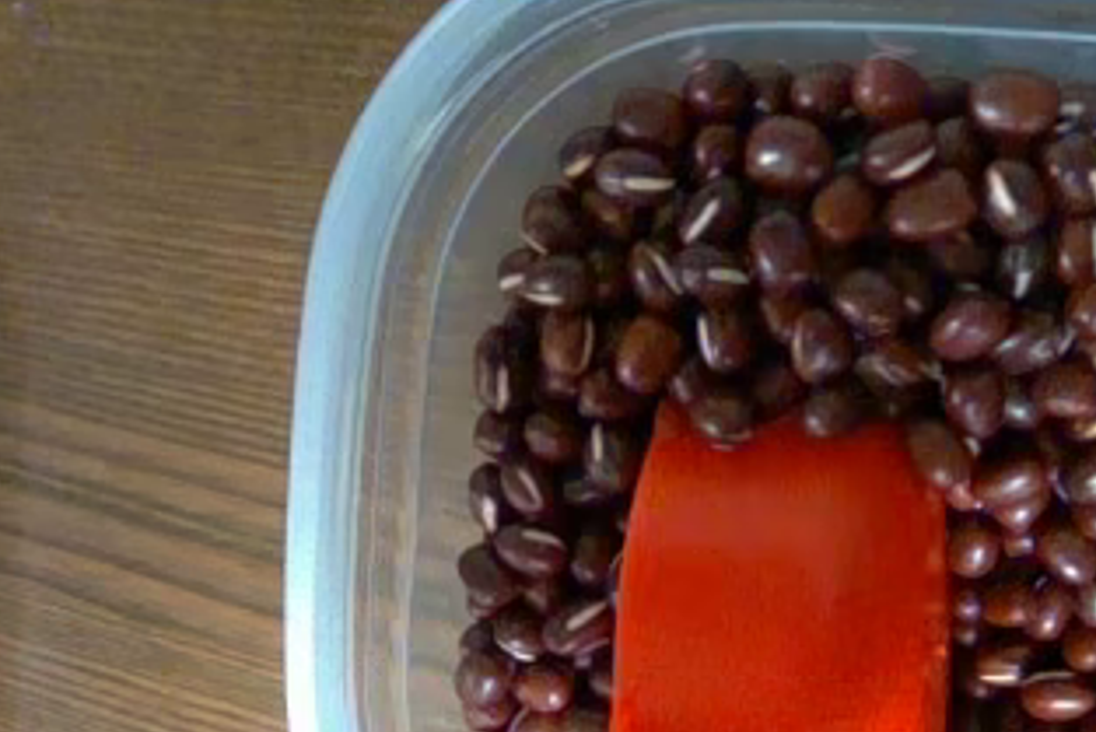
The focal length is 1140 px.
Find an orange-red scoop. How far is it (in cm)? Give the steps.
Location: (775, 726)
Edges: (618, 656), (942, 687)
Apparent size = sqrt((942 - 618)**2 + (687 - 656)**2) = 325 px
Real size ~ 3.3 cm
Distance from the camera = focal length * real size / apparent size = 1140 * 3.3 / 325 = 11.6 cm
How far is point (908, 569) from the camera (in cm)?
11.2
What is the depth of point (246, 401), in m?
0.20
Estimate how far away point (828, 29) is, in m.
0.11
